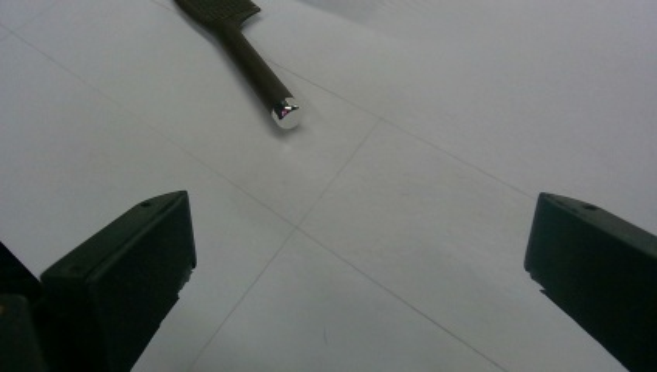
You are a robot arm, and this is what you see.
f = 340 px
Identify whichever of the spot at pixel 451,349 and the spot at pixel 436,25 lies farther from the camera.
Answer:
The spot at pixel 436,25 is the more distant one.
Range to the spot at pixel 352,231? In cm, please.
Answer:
19.4 centimeters from the camera.
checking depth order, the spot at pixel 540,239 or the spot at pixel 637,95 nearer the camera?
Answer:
The spot at pixel 540,239, by the look of it.
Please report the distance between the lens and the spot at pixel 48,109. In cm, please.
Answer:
I'd say 24.5 centimeters.
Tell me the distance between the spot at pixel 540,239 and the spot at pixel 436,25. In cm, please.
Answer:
About 22.2 centimeters.
